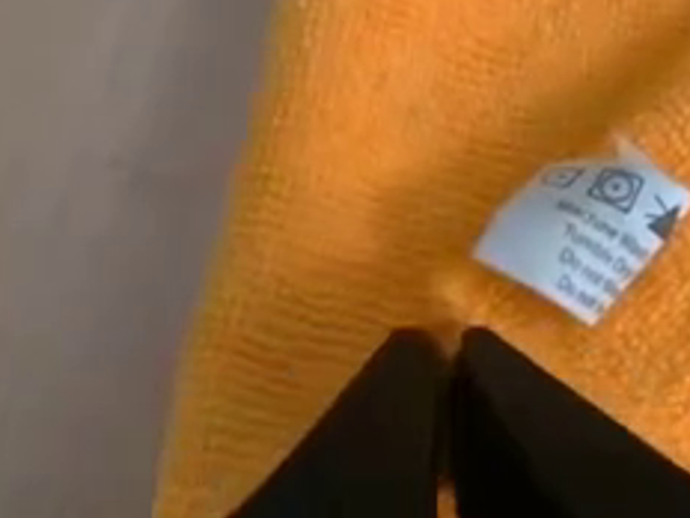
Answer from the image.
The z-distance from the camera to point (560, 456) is 0.073 meters.
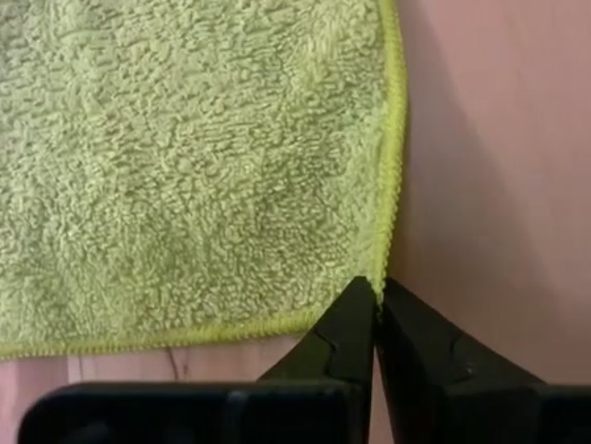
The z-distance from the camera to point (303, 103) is 0.127 meters.
